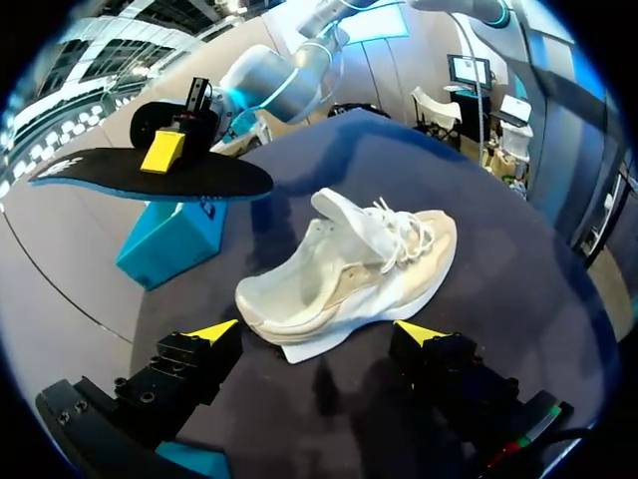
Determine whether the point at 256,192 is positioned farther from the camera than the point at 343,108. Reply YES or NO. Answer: NO
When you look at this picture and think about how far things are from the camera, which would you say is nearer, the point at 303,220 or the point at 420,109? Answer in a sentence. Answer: In this photo, of the point at 303,220 and the point at 420,109, the one closer to the camera is the point at 303,220.
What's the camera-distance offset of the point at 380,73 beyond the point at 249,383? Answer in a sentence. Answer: Taking the point at 249,383 as the reference, the point at 380,73 is farther away by 129.8 cm.
